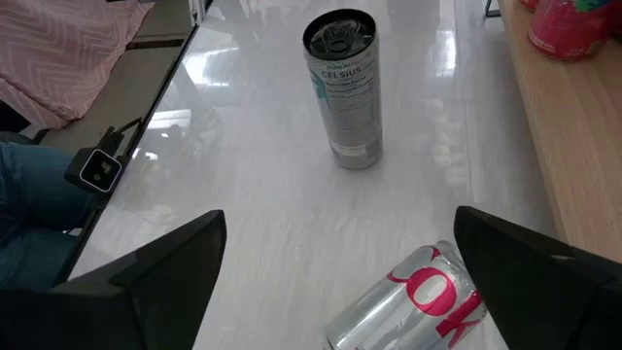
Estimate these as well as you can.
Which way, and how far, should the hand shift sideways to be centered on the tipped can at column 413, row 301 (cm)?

5.9 right

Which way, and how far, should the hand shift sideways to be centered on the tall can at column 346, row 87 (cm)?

1.7 right

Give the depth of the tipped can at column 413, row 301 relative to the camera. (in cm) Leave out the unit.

21.2

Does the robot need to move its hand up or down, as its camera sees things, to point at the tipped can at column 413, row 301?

down

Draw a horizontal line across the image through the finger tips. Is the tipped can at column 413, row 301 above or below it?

below

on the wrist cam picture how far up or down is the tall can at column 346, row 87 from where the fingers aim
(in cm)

3.3 up

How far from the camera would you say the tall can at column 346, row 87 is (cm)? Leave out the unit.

24.2

